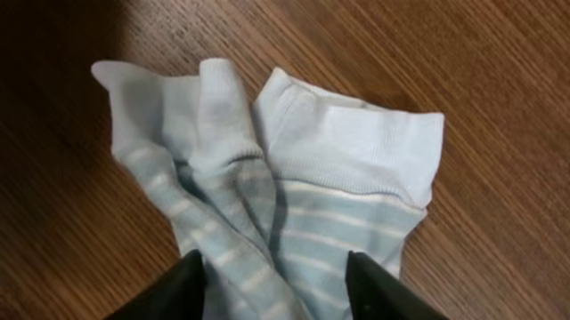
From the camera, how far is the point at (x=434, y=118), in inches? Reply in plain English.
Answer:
The camera's distance to the point at (x=434, y=118) comes out to 4.4 inches.
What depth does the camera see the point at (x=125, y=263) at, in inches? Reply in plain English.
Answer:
The range from the camera to the point at (x=125, y=263) is 4.5 inches.
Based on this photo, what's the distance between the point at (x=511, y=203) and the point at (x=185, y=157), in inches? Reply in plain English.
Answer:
The distance separating the point at (x=511, y=203) and the point at (x=185, y=157) is roughly 5.0 inches.
